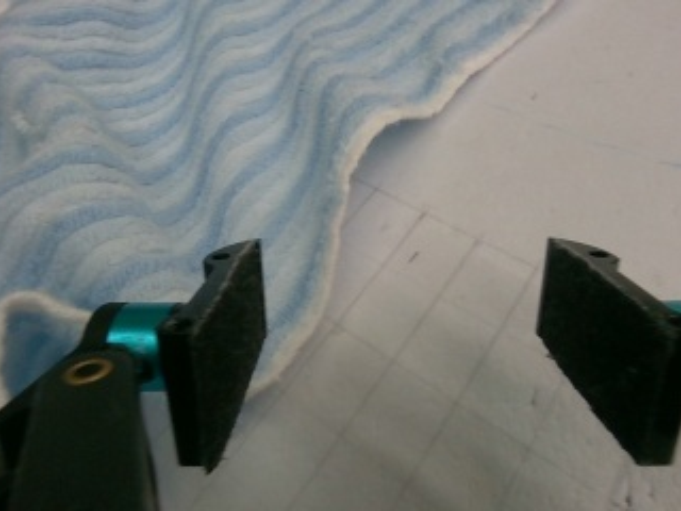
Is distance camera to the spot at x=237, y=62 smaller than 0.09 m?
no
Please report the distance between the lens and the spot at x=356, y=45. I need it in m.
approx. 0.195 m
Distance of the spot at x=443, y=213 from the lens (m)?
approx. 0.150 m
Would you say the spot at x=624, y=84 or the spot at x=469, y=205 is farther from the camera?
the spot at x=624, y=84
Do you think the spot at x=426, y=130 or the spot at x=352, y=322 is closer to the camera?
the spot at x=352, y=322
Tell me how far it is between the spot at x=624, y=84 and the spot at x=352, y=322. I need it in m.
approx. 0.143 m
